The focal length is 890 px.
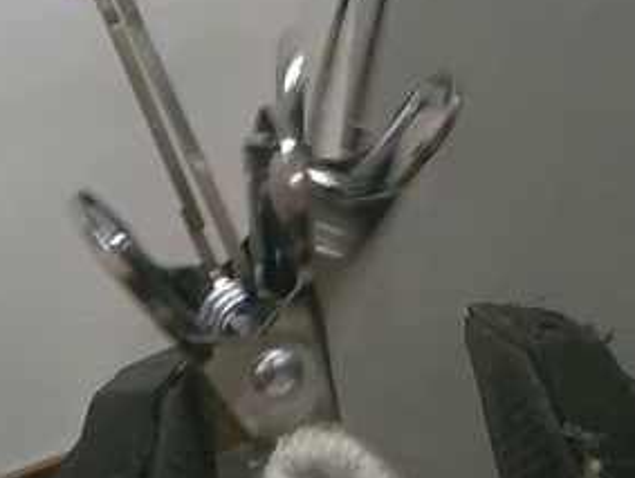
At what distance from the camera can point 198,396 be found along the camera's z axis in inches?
3.85

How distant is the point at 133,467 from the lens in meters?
0.075

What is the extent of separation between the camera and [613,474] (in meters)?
0.070

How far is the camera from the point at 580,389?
80mm

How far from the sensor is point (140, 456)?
7.7 centimetres

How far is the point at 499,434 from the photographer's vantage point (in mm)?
90
